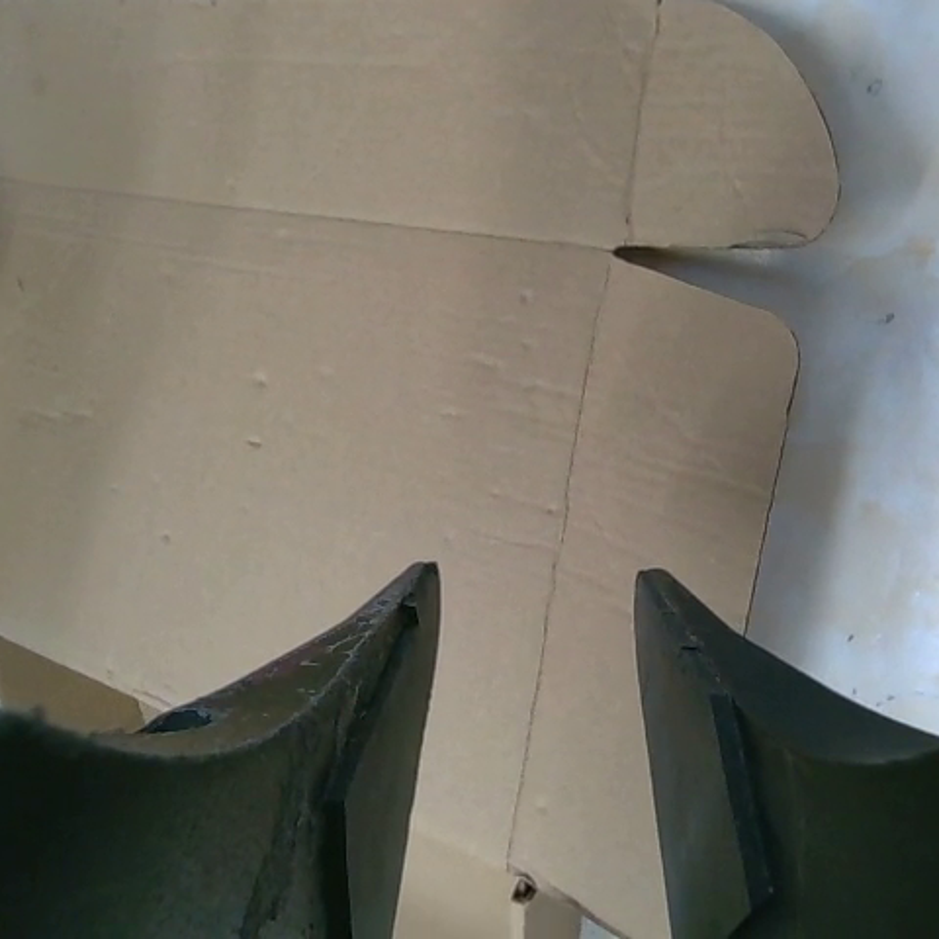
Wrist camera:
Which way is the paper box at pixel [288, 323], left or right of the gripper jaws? left
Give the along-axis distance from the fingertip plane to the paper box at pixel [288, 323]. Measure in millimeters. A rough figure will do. 109
